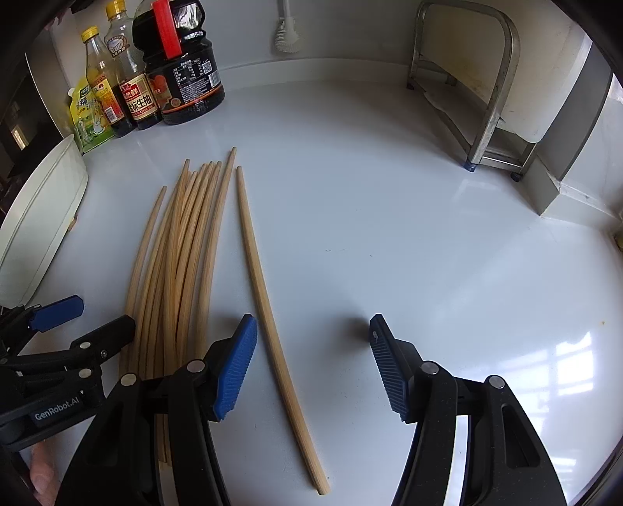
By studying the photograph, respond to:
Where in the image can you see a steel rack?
(490, 97)

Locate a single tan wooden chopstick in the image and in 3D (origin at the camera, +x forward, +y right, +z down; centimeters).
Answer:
(268, 311), at (13.0, -2.5, 2.5)

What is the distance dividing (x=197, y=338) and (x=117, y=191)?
0.728ft

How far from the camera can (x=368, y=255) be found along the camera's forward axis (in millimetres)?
145

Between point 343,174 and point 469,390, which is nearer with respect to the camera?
point 469,390

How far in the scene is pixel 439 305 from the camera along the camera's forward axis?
127 mm

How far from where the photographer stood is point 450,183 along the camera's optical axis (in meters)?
0.174

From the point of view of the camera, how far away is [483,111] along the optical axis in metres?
0.204

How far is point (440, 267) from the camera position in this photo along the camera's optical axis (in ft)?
0.454

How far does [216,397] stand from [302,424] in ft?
0.186

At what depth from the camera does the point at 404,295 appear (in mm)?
132

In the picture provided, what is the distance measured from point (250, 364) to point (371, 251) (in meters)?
0.097

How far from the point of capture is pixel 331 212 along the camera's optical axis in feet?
0.530

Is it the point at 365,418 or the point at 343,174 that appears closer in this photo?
the point at 365,418

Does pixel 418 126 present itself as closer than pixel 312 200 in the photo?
No

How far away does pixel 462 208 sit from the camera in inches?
6.34

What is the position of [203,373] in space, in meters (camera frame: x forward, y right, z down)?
(0.072, -0.038, 0.038)

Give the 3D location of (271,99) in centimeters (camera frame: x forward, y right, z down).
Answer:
(26.2, -5.6, -22.2)

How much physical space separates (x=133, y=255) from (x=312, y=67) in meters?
0.346
